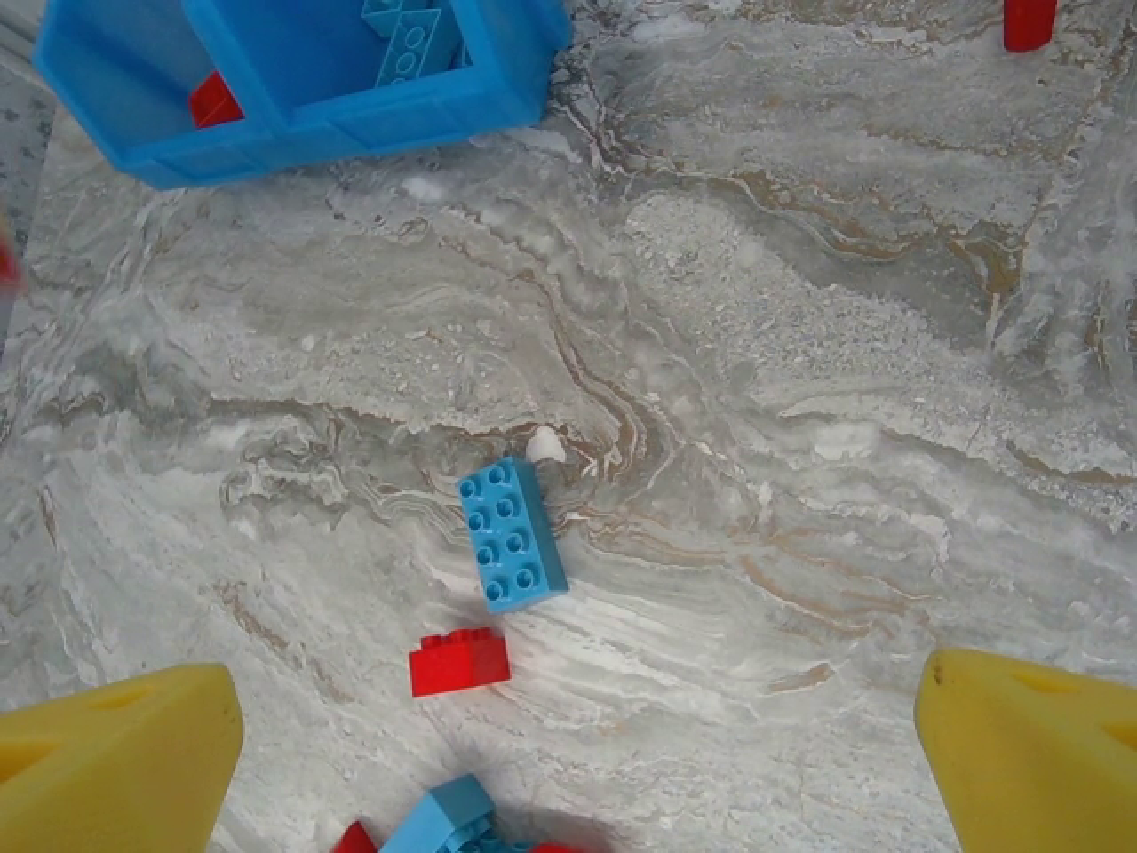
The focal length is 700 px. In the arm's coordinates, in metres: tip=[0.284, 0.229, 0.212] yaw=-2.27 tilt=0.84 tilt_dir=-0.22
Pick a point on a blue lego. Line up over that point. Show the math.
Blue lego: at (507, 523)
Spot straight below the gripper: (818, 645)
Error right in the image ~ -0.124 m
Error up in the image ~ 0.055 m
Image right, in the arm's axes = (cos(yaw), sin(yaw)) = (cos(-2.27), sin(-2.27)) = (-0.644, -0.765)
Image up, in the arm's axes = (-sin(yaw), cos(yaw)) = (0.765, -0.644)
Move = error right * image right + error up * image up = -0.124 * (-0.644, -0.765) + 0.055 * (0.765, -0.644) = (0.122, 0.059) m
New position = tip + move = (0.284, 0.229) + (0.122, 0.059) = (0.406, 0.288) m
Distance to move = sqrt(0.122**2 + 0.059**2) = 0.136 m
Already lined up (within 0.02 m)? 0.136 >= 0.02, so no
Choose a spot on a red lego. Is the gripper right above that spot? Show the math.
Red lego: at (464, 658)
Spot straight below the gripper: (818, 645)
Error right in the image ~ -0.139 m
Error up in the image ~ -0.003 m
Image right, in the arm's axes = (cos(yaw), sin(yaw)) = (cos(-2.27), sin(-2.27)) = (-0.644, -0.765)
Image up, in the arm's axes = (-sin(yaw), cos(yaw)) = (0.765, -0.644)
Move = error right * image right + error up * image up = -0.139 * (-0.644, -0.765) + (-0.003) * (0.765, -0.644) = (0.087, 0.108) m
New position = tip + move = (0.284, 0.229) + (0.087, 0.108) = (0.371, 0.337) m
Distance to move = sqrt(0.087**2 + 0.108**2) = 0.139 m
Lined up (within 0.02 m)? 0.139 >= 0.02, so no
